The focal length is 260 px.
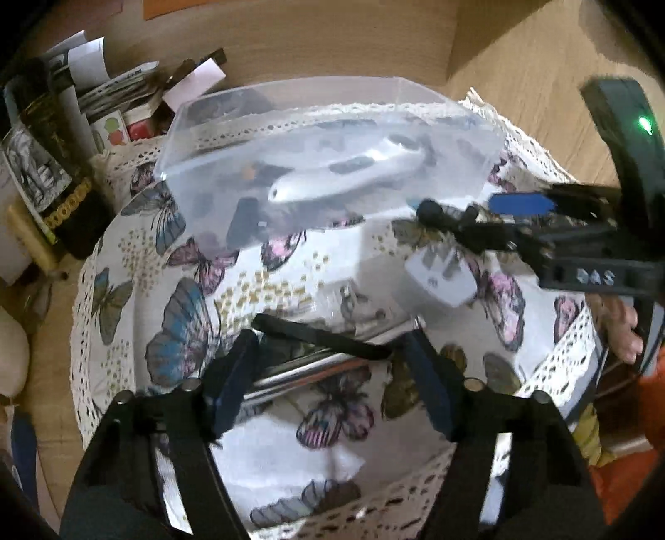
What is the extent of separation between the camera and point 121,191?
193 mm

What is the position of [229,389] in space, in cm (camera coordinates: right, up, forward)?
(-3.5, -4.1, 7.6)

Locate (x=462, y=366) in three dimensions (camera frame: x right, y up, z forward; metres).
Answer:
(0.072, -0.054, 0.122)

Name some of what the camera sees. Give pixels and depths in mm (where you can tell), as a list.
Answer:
- butterfly cloth (175,328): 125 mm
- dark bottle (55,166)
- white plug (441,278): 124 mm
- black strap (318,336): 118 mm
- clear plastic bin (207,136)

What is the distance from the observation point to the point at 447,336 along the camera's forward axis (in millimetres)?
133

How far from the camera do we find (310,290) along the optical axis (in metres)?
0.147

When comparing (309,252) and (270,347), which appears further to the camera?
(309,252)

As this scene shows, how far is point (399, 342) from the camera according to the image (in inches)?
4.74

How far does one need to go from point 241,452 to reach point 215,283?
97mm

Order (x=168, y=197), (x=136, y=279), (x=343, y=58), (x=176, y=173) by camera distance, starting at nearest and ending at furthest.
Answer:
(x=176, y=173) < (x=136, y=279) < (x=168, y=197) < (x=343, y=58)

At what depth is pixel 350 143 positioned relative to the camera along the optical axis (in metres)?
0.128

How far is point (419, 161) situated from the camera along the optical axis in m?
0.159

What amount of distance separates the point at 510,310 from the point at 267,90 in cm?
28.8

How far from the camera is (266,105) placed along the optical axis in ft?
0.750

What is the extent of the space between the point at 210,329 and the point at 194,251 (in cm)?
6.2

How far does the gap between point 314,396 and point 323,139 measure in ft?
0.420

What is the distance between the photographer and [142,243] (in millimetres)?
161
